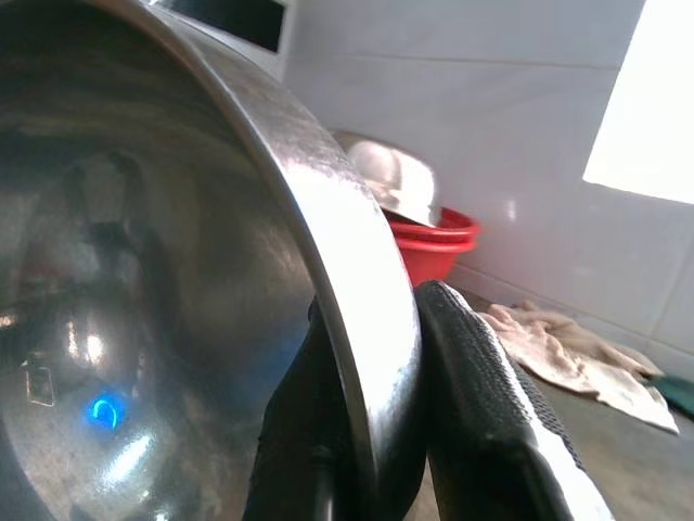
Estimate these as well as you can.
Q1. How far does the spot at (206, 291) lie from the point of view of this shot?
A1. approximately 0.134 m

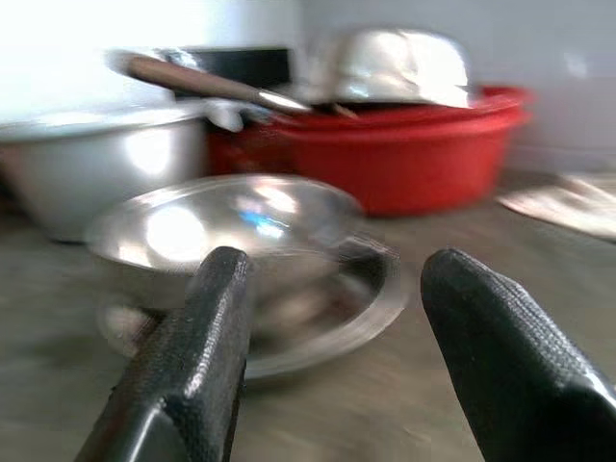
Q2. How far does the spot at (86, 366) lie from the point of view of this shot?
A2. approximately 0.215 m

